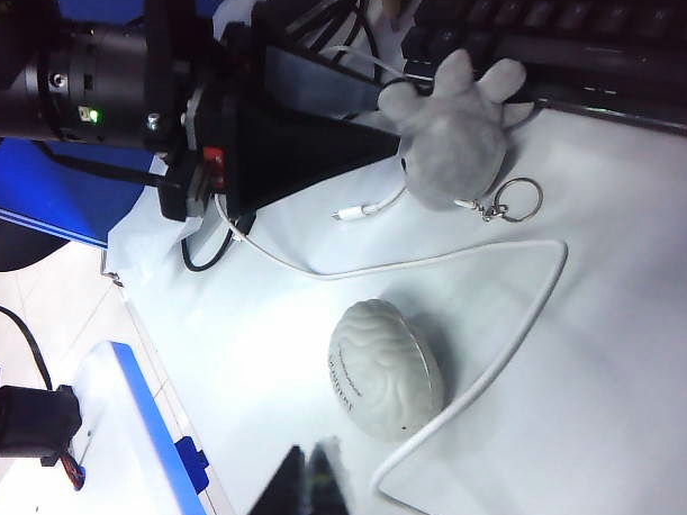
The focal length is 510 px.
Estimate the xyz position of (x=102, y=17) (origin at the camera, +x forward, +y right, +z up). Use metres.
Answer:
(0.432, -0.202, 0.201)

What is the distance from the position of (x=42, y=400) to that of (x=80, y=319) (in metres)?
1.782

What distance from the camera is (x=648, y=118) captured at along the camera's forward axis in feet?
0.754

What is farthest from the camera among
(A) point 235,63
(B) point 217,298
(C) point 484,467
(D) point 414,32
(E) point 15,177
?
(E) point 15,177

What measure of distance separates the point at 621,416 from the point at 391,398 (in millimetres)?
98

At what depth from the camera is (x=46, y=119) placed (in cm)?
22.3

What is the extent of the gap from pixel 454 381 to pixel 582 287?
0.080 metres

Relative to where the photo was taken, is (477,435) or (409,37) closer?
(477,435)

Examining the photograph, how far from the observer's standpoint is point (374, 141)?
0.769ft

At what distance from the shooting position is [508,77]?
0.816 ft

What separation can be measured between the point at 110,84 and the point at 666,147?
0.818 ft

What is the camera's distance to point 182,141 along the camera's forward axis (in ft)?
0.711

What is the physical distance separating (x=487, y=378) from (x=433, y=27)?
0.207 m

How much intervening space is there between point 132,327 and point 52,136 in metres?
1.713

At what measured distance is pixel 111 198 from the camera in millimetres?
521

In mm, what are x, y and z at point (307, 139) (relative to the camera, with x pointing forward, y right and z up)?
(226, -16, 52)

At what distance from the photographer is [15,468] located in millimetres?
540

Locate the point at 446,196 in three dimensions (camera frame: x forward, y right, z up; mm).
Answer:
(262, 53, 32)

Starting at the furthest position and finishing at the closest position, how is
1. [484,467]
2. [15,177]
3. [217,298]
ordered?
[15,177], [217,298], [484,467]

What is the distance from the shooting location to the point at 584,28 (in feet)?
0.789

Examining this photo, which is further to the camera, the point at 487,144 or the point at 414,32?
the point at 414,32

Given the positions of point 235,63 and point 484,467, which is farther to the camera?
point 484,467

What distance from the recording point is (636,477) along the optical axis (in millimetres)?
208
